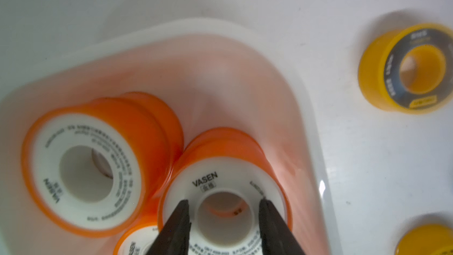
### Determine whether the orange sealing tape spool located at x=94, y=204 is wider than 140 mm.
No

